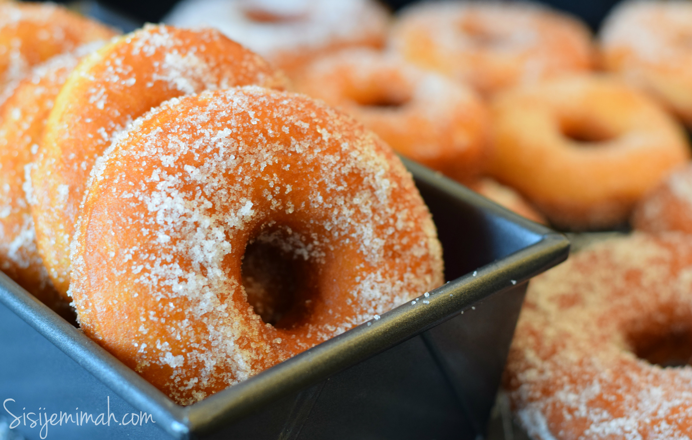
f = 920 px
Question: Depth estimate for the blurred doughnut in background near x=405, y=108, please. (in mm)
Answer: 343

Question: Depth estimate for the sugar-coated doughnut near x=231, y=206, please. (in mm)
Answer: 201

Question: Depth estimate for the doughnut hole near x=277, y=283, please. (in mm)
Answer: 232

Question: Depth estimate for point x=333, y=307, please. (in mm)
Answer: 218

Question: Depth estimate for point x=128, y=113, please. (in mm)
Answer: 219

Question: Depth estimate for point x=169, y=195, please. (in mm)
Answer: 196

